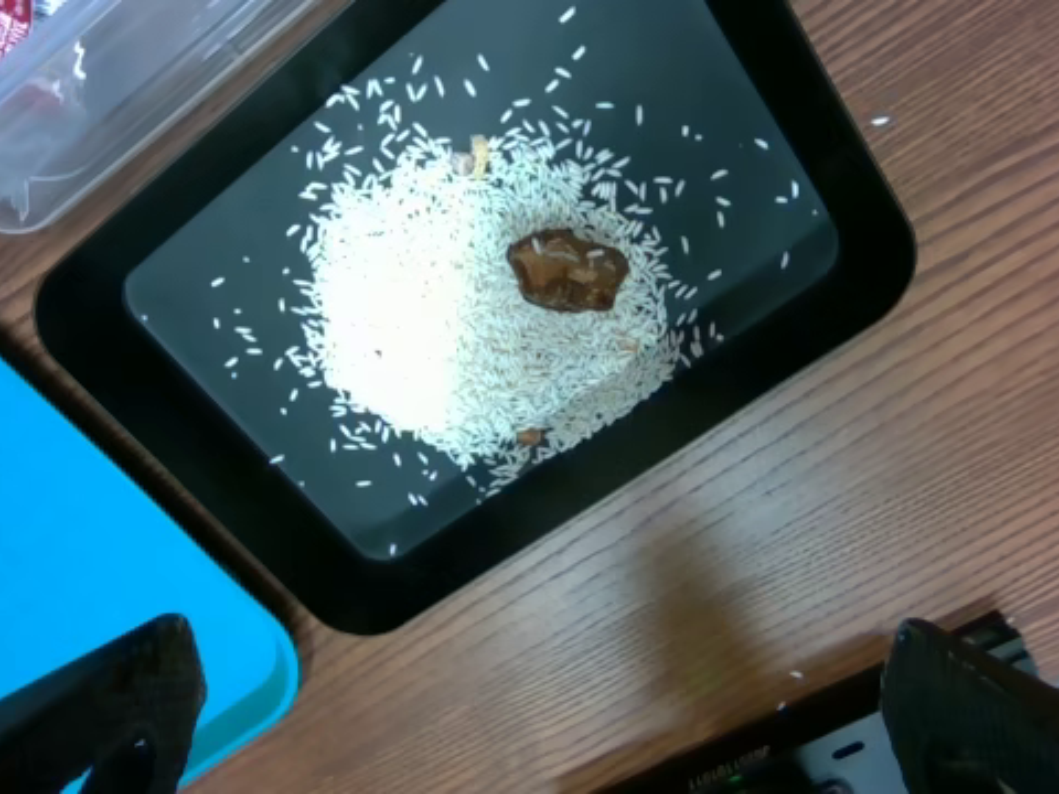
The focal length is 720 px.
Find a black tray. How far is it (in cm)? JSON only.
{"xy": [371, 559], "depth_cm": 33.2}
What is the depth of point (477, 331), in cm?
29.1
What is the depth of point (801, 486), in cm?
32.3
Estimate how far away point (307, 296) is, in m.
0.288
